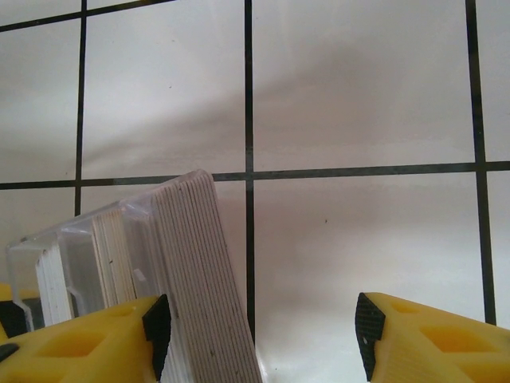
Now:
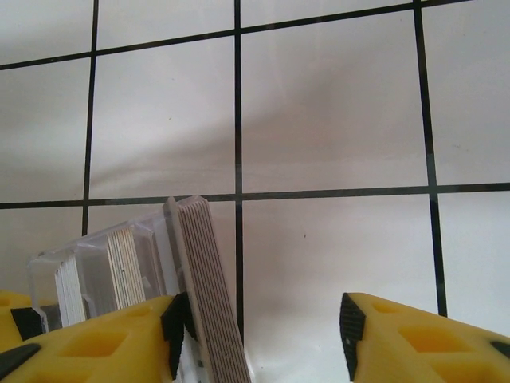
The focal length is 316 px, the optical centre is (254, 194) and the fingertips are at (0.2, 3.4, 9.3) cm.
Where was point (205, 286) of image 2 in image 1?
[208, 279]
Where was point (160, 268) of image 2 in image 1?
[158, 258]
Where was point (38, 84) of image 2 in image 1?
[21, 51]
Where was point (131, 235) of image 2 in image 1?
[120, 220]
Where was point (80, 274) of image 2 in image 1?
[65, 264]
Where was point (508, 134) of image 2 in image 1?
out of view
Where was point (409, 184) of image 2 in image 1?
[453, 161]
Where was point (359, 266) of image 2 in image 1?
[391, 255]
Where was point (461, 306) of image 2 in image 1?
out of view
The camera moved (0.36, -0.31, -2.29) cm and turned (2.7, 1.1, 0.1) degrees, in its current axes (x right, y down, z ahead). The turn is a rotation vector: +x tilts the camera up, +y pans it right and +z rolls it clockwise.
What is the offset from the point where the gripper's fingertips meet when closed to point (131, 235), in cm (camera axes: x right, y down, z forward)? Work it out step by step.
Match in image 1: (120, 220)
Lens distortion: small
Without the rotation = (120, 220) rotated by (-2.7, -1.1, -0.1) degrees = (112, 236)
Disparity in x = 112 - 131 = -19 px
Pixels from centre = 112 - 254 = -142 px
Depth = (focal length * move right - pixels from centre * move ahead) / disparity = (316 * 0.36 - (-142) * (-2.29)) / (-19) = (113.76 - 325.18) / (-19) = -211.42 / (-19) = 11.1 cm
Right of the camera = (x - centre x) * depth / focal length = (131 - 254) * 11.1 / 316 = -4.3 cm
Down from the camera = (y - centre y) * depth / focal length = (235 - 194) * 11.1 / 316 = 1.4 cm
Offset = (right, down, depth) - fingertips = (-4.3, 1.4, 11.1) - (0.2, 3.4, 9.3) = (-4.5, -2.0, 1.8) cm
Between the fingers? no
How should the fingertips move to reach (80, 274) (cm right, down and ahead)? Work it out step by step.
Match in image 1: (65, 264)
Lens distortion: small
Without the rotation = (65, 264) rotated by (-2.7, -1.1, -0.1) degrees = (55, 281)
Disparity in x = 55 - 80 = -25 px
Pixels from centre = 55 - 254 = -199 px
Depth = (focal length * move right - pixels from centre * move ahead) / disparity = (316 * 0.36 - (-199) * (-2.29)) / (-25) = (113.76 - 455.71) / (-25) = -341.95 / (-25) = 13.7 cm
Right of the camera = (x - centre x) * depth / focal length = (80 - 254) * 13.7 / 316 = -7.5 cm
Down from the camera = (y - centre y) * depth / focal length = (274 - 194) * 13.7 / 316 = 3.5 cm
Offset = (right, down, depth) - fingertips = (-7.5, 3.5, 13.7) - (0.2, 3.4, 9.3) = (-7.7, 0.1, 4.4) cm
Between the fingers? no
